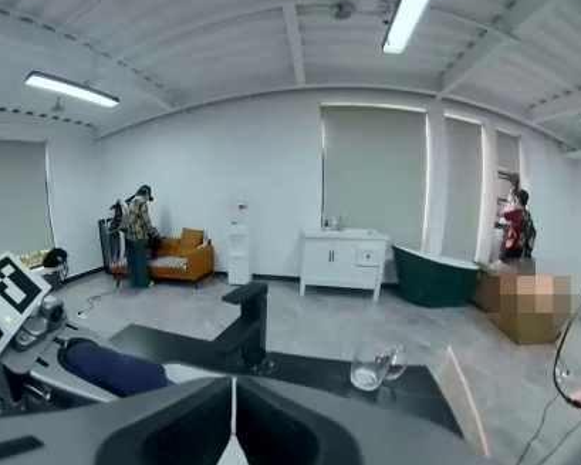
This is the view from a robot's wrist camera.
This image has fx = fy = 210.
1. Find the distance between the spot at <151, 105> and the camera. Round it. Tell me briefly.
About 2.8 m from the camera.
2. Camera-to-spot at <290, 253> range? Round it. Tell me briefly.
Approximately 3.1 m.
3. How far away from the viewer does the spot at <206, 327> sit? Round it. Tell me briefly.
1.7 m, roughly.
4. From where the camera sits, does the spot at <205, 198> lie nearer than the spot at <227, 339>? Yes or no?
no
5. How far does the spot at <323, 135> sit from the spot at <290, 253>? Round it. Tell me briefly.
Just about 1.7 m.
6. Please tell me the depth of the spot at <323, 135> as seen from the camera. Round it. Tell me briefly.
Looks like 2.9 m.
